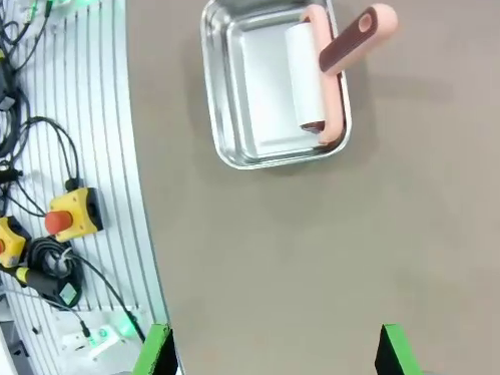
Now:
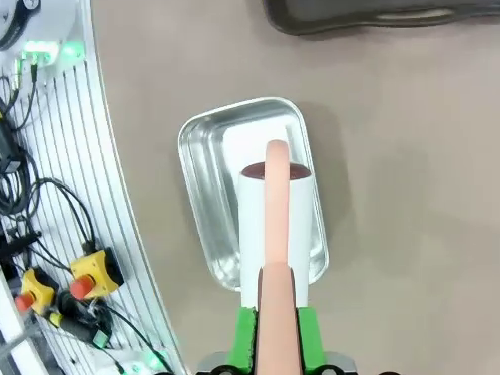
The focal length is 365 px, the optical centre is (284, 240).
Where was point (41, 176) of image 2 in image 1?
[33, 115]
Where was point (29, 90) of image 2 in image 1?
[37, 31]
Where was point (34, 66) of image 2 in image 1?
[49, 2]
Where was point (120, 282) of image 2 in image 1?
[99, 227]
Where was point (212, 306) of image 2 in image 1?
[206, 218]
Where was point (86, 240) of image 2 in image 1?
[70, 177]
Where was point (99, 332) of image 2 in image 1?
[68, 285]
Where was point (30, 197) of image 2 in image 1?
[17, 138]
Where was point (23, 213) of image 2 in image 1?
[7, 157]
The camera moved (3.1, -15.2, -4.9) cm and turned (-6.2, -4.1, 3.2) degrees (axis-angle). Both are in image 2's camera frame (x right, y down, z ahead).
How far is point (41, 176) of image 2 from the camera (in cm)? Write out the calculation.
Same point in image 1: (33, 115)
Lens distortion: too large to triangulate
Estimated depth ≈ 63.7 cm
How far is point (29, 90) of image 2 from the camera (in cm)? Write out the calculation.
Same point in image 1: (37, 31)
Lens distortion: too large to triangulate
Estimated depth ≈ 55.6 cm
